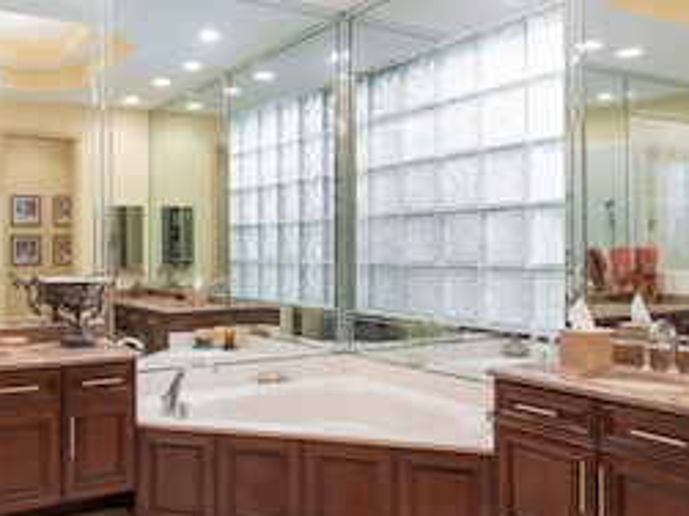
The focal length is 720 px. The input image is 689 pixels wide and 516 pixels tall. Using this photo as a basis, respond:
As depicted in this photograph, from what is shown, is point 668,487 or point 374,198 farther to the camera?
point 374,198

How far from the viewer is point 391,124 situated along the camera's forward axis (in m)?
4.56

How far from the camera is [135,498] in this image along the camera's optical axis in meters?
3.33

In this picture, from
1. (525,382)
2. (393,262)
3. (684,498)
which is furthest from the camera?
(393,262)

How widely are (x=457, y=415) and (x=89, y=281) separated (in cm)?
194

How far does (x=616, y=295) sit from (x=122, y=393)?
2.24 m

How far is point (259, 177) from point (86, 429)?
231 cm

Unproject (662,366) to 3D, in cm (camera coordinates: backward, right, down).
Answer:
(-316, 125, 43)

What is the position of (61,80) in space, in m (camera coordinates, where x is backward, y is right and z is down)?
(-3.65, -1.54, -0.96)

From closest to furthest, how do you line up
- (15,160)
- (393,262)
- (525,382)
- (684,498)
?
(684,498) → (525,382) → (15,160) → (393,262)

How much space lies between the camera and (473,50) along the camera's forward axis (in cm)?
412

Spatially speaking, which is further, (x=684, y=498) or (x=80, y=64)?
(x=80, y=64)

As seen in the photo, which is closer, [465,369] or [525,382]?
[525,382]

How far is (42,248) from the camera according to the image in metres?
3.61

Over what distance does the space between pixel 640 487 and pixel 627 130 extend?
4.92 ft

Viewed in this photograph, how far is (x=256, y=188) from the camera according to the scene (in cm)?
493

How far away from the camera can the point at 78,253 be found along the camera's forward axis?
3.70 metres

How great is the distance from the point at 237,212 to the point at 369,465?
2.25m

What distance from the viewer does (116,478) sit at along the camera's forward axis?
324 centimetres

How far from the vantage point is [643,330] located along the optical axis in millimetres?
3253

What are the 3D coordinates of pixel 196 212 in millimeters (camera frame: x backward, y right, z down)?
(-4579, -1000, -300)

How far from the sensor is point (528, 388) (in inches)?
117

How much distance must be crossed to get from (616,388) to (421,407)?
50.1 inches
